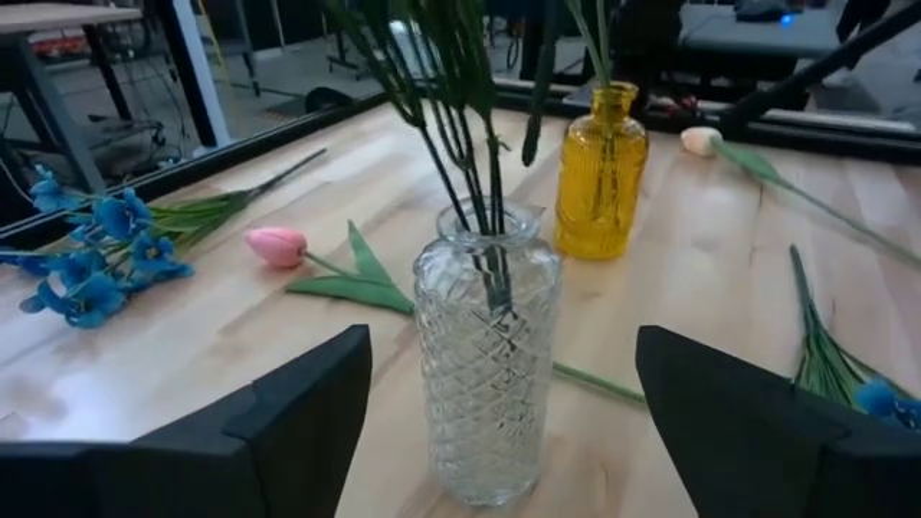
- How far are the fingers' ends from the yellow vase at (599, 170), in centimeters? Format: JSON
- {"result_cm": 26.4}
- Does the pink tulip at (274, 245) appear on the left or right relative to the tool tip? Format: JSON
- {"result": "left"}
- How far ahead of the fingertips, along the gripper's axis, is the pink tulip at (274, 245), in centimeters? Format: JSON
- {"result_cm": 24.5}
